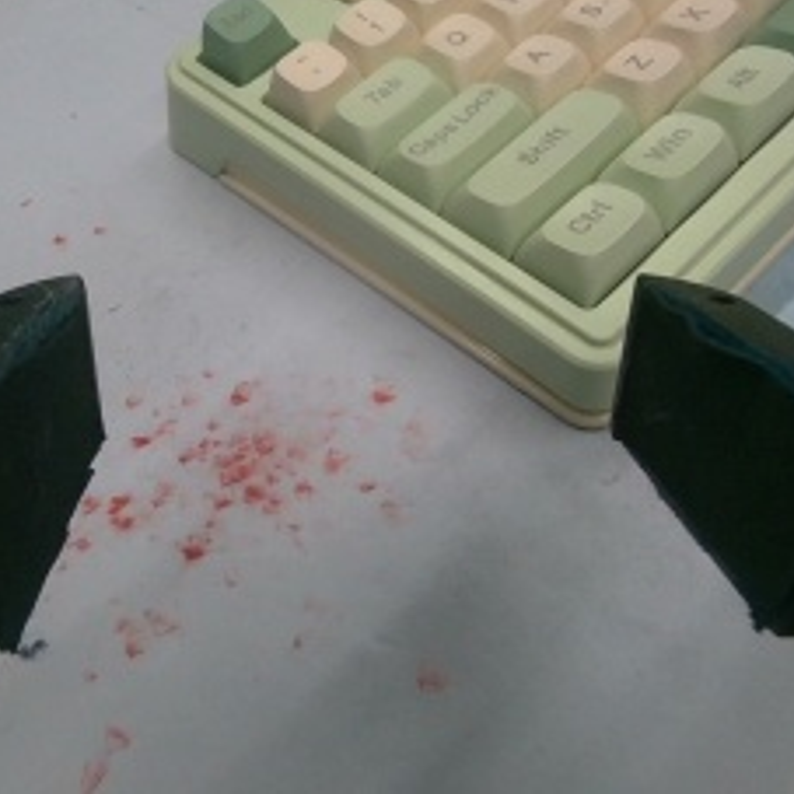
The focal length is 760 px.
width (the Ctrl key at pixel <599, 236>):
2.3 cm
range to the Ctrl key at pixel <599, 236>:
13.6 cm
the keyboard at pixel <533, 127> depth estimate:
15.4 cm
